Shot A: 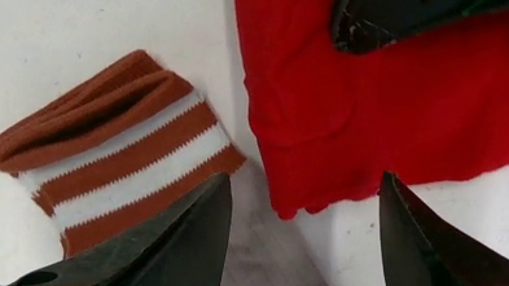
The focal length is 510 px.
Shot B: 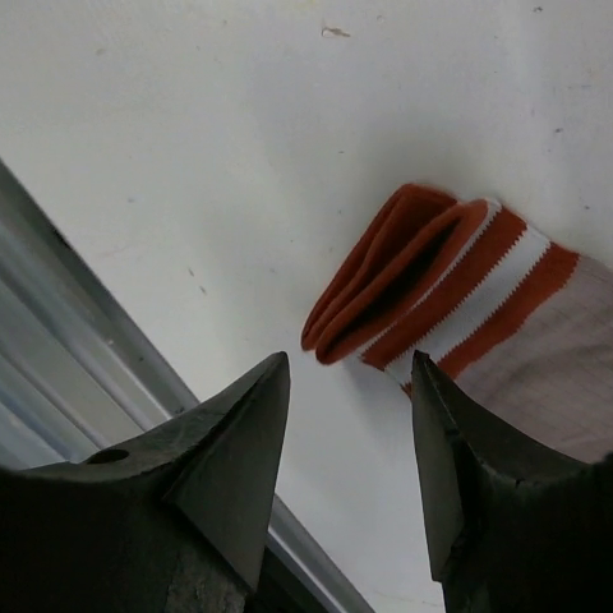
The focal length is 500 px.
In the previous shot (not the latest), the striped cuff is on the left.
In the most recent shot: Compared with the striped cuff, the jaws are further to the left in the image.
